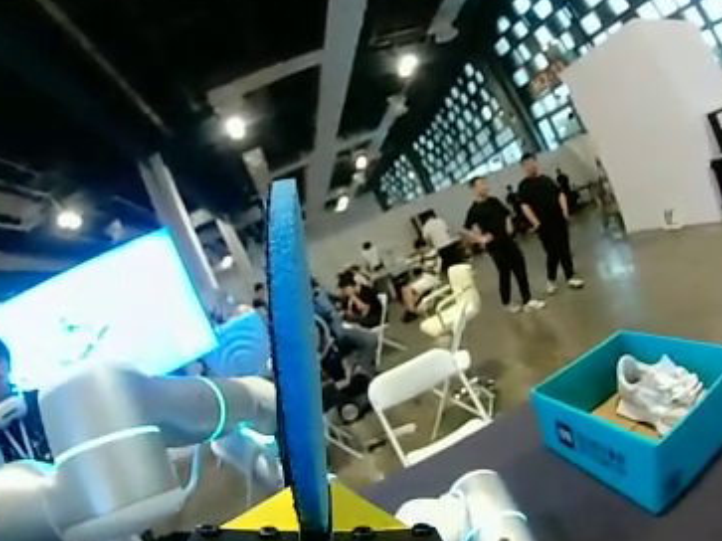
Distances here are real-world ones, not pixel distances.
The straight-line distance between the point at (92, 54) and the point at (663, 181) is 707 cm.
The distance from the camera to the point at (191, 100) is 496 cm.
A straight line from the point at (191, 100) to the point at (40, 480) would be 563 cm long.
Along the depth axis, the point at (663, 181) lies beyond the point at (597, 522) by 409 cm.
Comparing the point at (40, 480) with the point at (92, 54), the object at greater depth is the point at (92, 54).
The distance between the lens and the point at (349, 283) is 530 cm.
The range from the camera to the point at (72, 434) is 30 cm.
